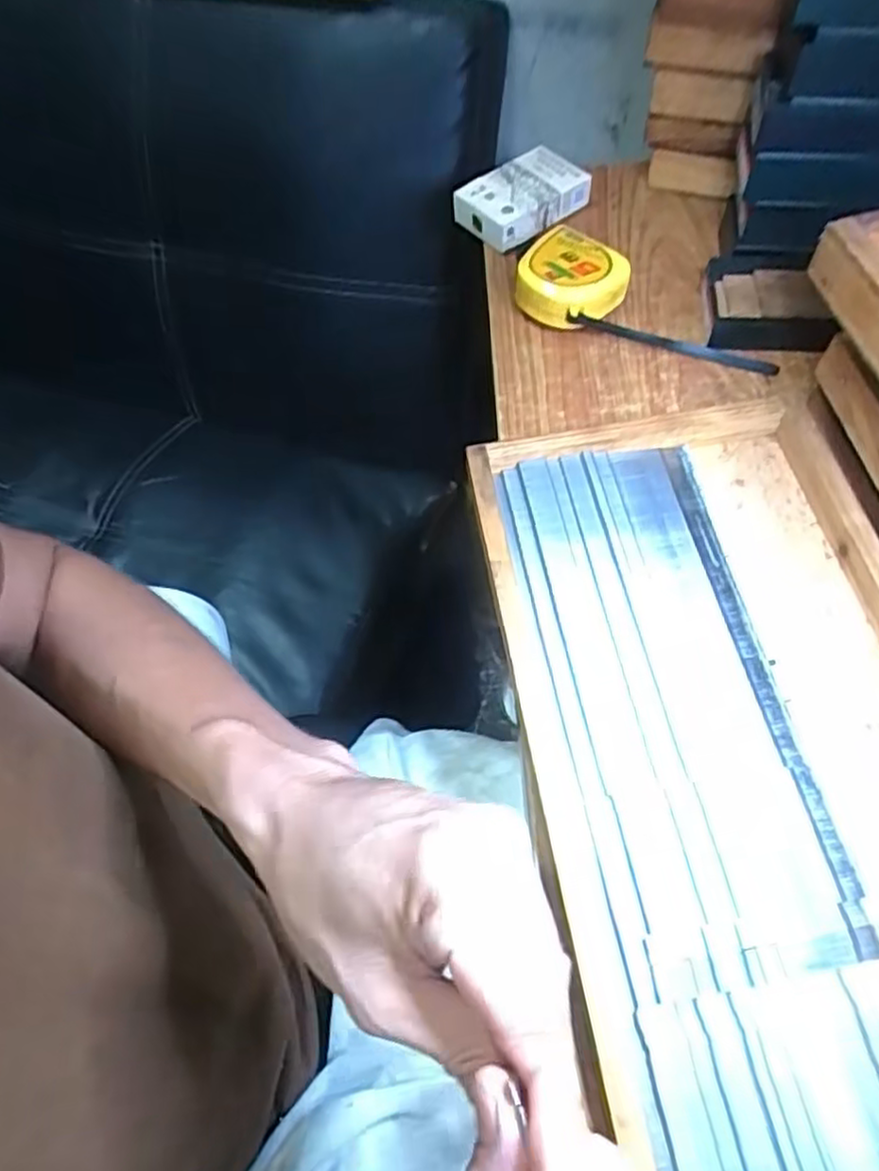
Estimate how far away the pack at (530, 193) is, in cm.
52.8
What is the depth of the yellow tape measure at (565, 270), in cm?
47.8
